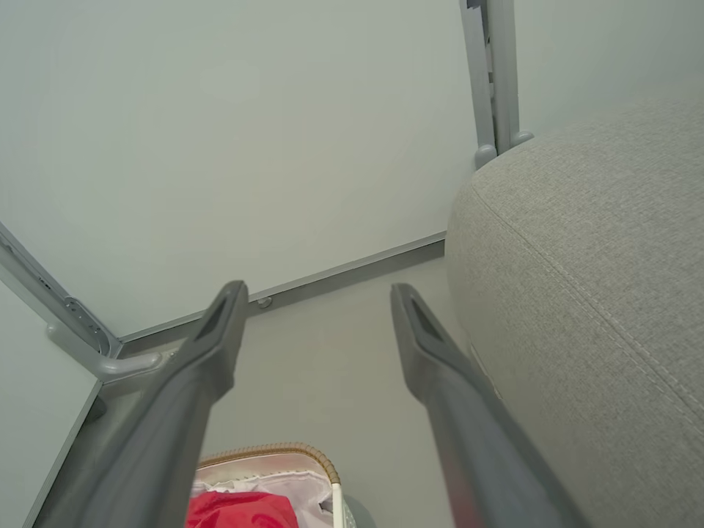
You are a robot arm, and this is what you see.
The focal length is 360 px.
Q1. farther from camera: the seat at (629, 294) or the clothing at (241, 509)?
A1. clothing

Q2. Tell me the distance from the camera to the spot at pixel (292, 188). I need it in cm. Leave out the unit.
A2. 69.4

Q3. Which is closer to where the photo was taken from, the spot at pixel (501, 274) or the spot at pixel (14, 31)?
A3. spot at pixel (501, 274)

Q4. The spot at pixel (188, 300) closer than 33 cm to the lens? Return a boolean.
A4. False

